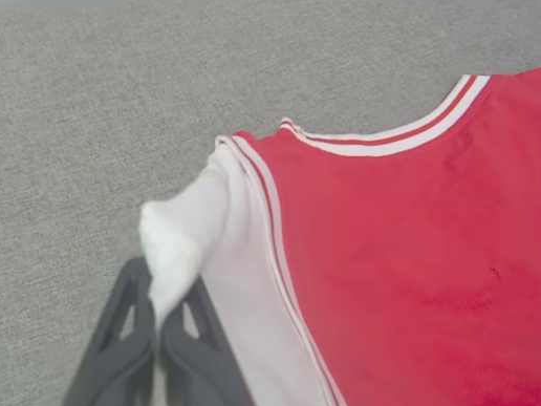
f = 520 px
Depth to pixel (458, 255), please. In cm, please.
27.8
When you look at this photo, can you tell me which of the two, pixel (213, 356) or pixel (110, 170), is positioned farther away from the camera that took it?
pixel (110, 170)
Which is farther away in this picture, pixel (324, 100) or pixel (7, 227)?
pixel (324, 100)
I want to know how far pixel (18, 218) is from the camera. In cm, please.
24.5
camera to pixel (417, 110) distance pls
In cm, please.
33.7
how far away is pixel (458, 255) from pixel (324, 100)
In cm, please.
12.1
